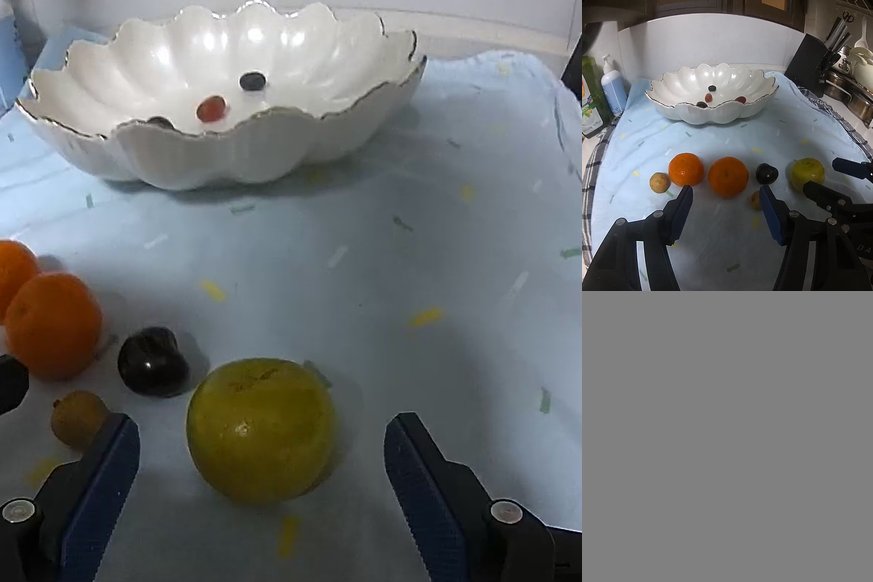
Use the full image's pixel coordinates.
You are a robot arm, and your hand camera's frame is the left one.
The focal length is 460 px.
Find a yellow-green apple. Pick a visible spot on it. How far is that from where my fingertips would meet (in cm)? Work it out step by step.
Where the fingertips would meet: at (265, 421), depth ≈ 12.9 cm
Yellow-green apple: at (256, 416), depth ≈ 12.7 cm
Ahead = object depth − fingertip depth = 12.7 − 12.9 = -0.2 cm
Right of the fingertips ≈ -0.3 cm
Down from the fingertips ≈ -0.2 cm
Total distance = √(ahead² + right² + down²) = √((-0.2)² + (-0.3)² + (-0.2)²) = 0.4 cm
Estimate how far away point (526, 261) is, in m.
0.215
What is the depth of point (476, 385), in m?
0.170
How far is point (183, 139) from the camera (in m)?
0.201
